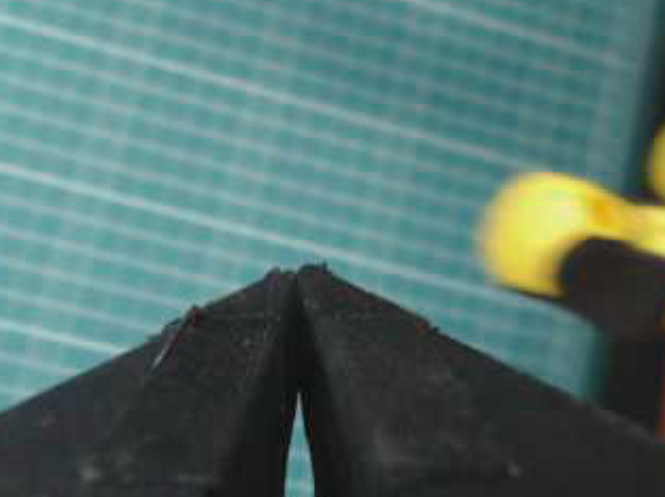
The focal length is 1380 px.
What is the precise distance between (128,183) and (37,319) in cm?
5.3

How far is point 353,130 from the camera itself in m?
0.46

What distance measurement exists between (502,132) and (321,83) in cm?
6.5

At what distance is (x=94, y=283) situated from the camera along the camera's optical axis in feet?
1.41

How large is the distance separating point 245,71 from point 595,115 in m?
0.12

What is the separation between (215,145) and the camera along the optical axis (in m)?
0.45

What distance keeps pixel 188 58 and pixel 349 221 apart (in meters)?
0.08

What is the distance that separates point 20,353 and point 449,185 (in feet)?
0.50

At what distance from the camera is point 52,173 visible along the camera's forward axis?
1.425 ft

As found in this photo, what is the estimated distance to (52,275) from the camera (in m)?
0.43

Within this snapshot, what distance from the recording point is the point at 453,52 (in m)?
0.48

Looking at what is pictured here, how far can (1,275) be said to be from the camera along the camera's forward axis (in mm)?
424

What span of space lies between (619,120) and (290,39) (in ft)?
0.39

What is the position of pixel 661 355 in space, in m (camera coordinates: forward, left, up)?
(0.478, -0.113, -0.037)

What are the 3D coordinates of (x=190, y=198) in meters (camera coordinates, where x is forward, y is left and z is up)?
(0.444, 0.046, 0.016)

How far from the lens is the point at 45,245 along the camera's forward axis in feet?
1.41

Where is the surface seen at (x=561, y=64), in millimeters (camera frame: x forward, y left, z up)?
(486, -80, 64)

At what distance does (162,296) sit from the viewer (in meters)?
0.44
